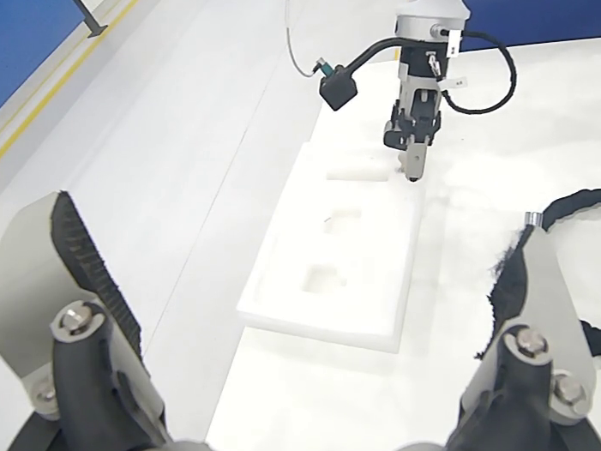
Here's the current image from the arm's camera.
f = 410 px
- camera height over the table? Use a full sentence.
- The lens's height over the table is 46.7 centimetres.
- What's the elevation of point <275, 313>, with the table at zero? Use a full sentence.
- Measured up from the table, point <275, 313> is at 3.6 centimetres.
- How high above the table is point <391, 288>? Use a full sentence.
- Measured up from the table, point <391, 288> is at 3.0 centimetres.
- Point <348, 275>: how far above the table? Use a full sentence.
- Relative to the table, the height of point <348, 275> is 2.9 centimetres.
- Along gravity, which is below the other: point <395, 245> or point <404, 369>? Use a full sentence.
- The one that's lower is point <404, 369>.
